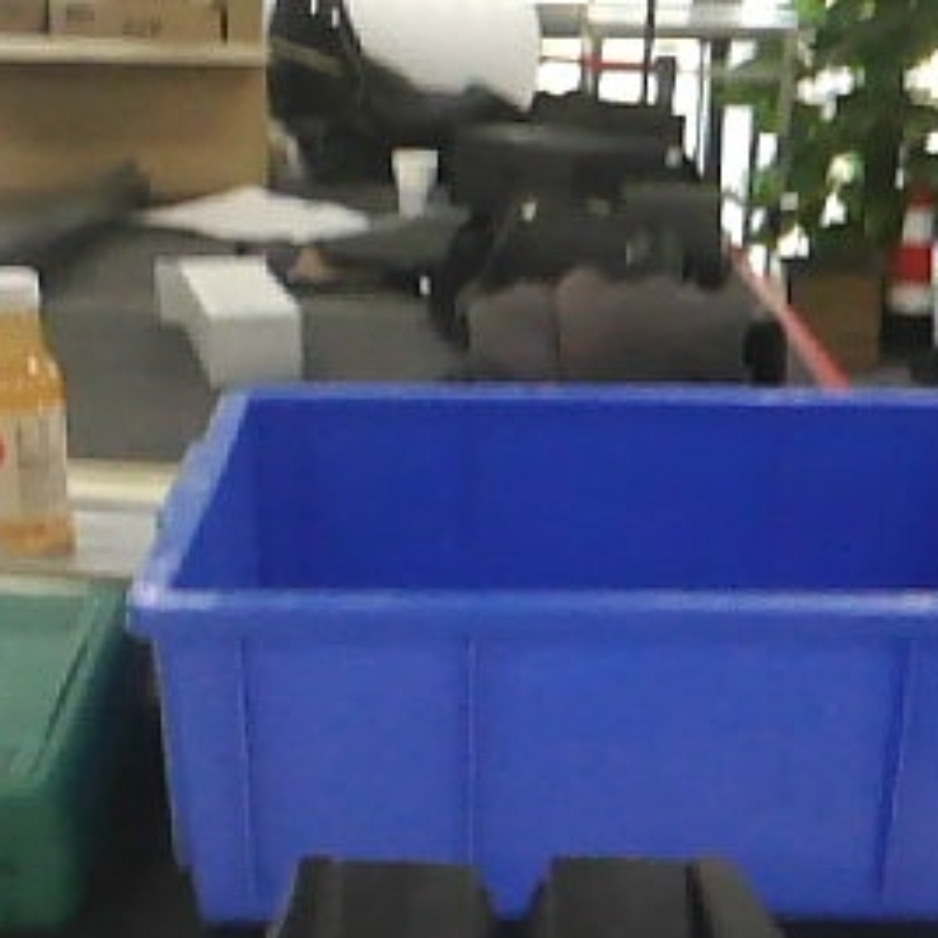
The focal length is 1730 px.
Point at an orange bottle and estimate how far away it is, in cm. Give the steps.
Pixel: (12, 376)
Edge pixels: (11, 266), (26, 553)
Span in pixels = sqrt((26 - 11)^2 + (553 - 266)^2) = 287 px
True span: about 19.9 cm
Distance = focal length * true span / span in pixels = 1730 * 19.9 / 287 = 120.0 cm
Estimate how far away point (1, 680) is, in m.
0.87
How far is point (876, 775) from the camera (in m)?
0.77
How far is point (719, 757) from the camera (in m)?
0.77
